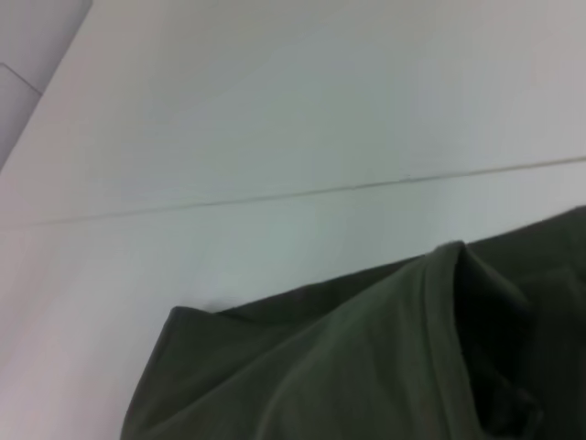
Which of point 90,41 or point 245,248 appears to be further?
point 90,41

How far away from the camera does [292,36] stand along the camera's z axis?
522 millimetres

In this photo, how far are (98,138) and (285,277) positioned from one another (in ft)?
1.173

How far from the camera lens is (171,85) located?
1.966 feet

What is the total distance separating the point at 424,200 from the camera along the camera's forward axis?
346 mm

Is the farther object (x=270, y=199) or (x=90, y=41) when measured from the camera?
(x=90, y=41)

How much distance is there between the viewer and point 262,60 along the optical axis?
53.0cm

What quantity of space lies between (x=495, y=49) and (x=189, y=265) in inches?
10.63

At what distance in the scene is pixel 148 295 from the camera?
43.8cm

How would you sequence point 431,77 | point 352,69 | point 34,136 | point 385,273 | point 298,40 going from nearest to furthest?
point 385,273 → point 431,77 → point 352,69 → point 298,40 → point 34,136

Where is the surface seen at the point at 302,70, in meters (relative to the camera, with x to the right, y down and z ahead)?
(0.003, -0.133, 0.487)

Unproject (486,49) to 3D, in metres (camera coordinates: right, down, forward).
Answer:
(0.128, -0.118, 0.383)

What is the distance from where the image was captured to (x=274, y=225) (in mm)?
405

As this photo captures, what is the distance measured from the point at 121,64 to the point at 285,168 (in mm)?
373

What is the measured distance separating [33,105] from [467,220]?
68.3 centimetres

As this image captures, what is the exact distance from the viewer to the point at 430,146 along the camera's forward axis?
0.365m

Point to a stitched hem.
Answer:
(440, 330)

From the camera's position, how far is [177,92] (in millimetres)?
586
